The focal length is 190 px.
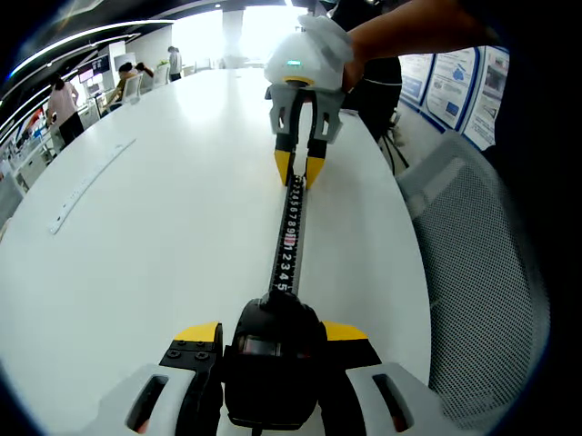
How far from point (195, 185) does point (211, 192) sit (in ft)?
0.093

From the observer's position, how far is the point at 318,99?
0.588 feet

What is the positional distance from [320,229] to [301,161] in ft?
0.452

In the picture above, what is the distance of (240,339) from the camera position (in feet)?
0.238

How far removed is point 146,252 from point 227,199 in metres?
0.117

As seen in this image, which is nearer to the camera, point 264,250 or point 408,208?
point 264,250

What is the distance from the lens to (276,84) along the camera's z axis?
0.575ft

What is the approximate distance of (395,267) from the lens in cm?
19.3

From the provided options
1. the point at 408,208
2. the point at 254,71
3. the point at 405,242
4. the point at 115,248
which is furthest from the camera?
the point at 254,71

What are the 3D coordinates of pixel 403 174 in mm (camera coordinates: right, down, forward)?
(231, -104, 298)

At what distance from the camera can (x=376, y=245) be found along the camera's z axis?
0.689 ft

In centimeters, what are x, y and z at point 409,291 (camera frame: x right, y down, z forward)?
(14.7, 6.9, 17.5)

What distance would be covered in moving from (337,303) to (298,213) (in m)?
0.109

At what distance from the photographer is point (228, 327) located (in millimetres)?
144

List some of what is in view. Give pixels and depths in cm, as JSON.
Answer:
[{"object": "blade", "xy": [289, 241], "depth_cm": 19.7}]

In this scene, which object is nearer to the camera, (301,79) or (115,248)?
(301,79)

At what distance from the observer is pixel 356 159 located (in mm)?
326

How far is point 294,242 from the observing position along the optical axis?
0.197m
